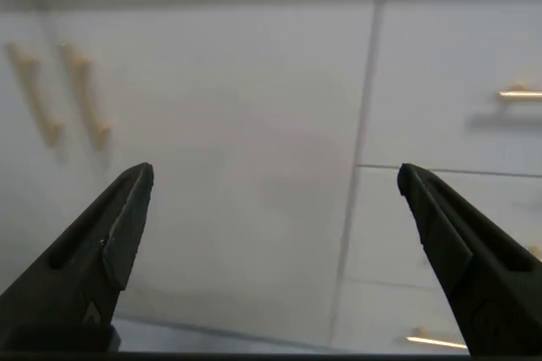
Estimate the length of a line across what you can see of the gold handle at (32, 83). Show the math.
True size ≈ 13.2 cm
Edge pixels: (15, 44), (56, 137)
Apparent size = √((56 − 15)² + (137 − 44)²) = 102 px
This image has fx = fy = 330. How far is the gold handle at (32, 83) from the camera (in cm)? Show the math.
Distance from the camera = focal length × true size / apparent size = 330 × 13.2 / 102 = 42.7 cm
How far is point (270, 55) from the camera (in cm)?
36.2
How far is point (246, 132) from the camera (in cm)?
41.9
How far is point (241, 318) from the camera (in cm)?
64.4
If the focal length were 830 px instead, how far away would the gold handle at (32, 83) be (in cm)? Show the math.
Distance from the camera = focal length × true size / apparent size = 830 × 13.2 / 102 = 107.4 cm
